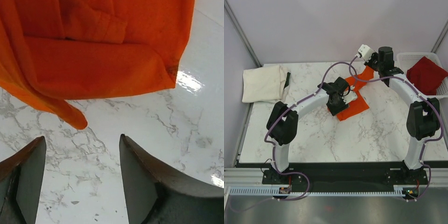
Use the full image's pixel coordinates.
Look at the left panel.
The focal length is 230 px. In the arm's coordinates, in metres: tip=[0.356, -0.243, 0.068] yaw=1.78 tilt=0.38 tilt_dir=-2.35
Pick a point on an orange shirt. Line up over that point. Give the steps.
Orange shirt: pixel (81, 58)
Going straight down, the gripper lands at: (86, 128)
Gap right in the image ~ -0.005 m
Gap up in the image ~ 0.048 m
Image right, in the arm's axes = (cos(yaw), sin(yaw)) = (cos(1.78), sin(1.78)) = (-0.208, 0.978)
Image up, in the arm's axes = (-sin(yaw), cos(yaw)) = (-0.978, -0.208)
Move = gap right * image right + gap up * image up = -0.005 * (-0.208, 0.978) + 0.048 * (-0.978, -0.208) = (-0.046, -0.015) m
Goal = tip + move = (0.356, -0.243) + (-0.046, -0.015) = (0.310, -0.258) m
Distance to move = sqrt((-0.046)**2 + (-0.015)**2) = 0.048 m
Lined up before moving (within 0.02 m)? 0.048 >= 0.02, so no
